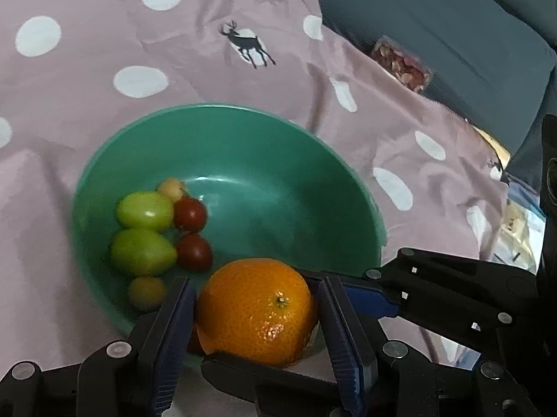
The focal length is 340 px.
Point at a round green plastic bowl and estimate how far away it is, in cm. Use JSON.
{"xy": [278, 193], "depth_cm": 31.1}
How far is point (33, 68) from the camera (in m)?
0.343
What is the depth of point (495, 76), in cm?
54.1
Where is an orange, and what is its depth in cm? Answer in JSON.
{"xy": [257, 307], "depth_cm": 10.3}
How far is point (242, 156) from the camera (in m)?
0.300
